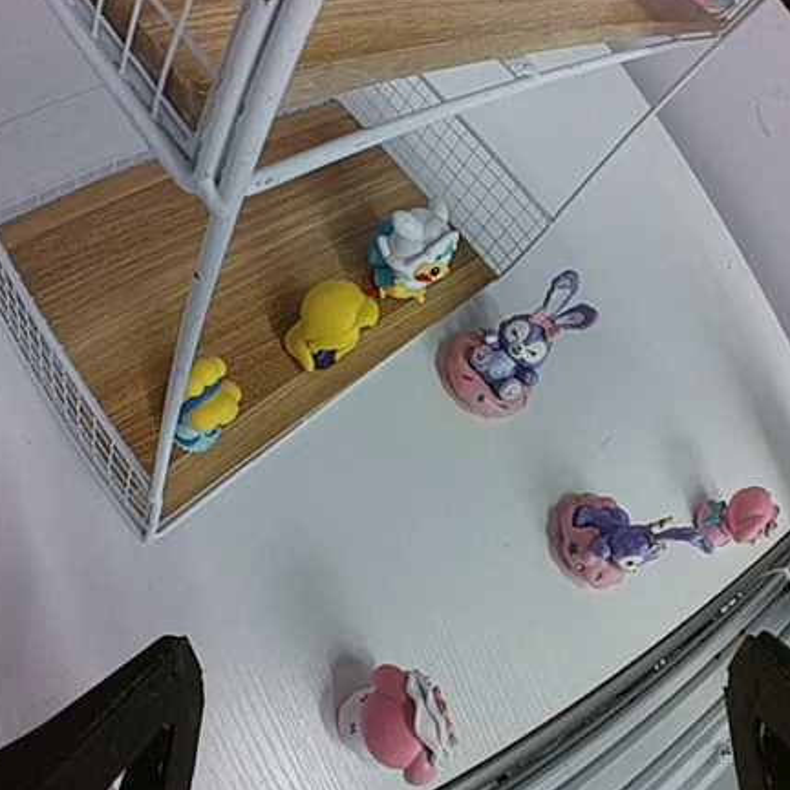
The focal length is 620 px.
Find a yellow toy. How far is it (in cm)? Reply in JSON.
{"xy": [335, 308], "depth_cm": 30.3}
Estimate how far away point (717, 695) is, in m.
0.382
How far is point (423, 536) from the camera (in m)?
0.342
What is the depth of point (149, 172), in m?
0.335
